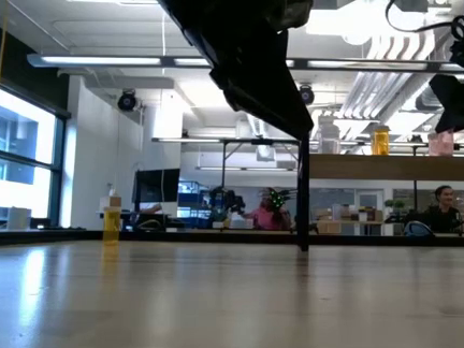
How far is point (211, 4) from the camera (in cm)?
28.8
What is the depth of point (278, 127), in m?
0.346
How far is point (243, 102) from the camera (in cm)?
34.7
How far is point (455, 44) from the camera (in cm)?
52.1
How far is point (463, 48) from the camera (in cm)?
51.1
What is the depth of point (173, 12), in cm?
30.2
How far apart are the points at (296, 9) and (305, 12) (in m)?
0.016
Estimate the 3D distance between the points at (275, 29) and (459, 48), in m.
0.325
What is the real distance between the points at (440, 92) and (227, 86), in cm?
30.5
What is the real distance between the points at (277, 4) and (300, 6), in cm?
8.3
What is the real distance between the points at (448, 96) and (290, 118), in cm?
29.3
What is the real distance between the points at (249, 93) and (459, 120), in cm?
39.5
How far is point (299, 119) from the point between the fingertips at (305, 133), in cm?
2.9
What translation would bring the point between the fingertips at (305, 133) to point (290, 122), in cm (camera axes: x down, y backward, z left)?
-0.4, 2.8, 1.5
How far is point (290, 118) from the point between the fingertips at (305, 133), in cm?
3.3
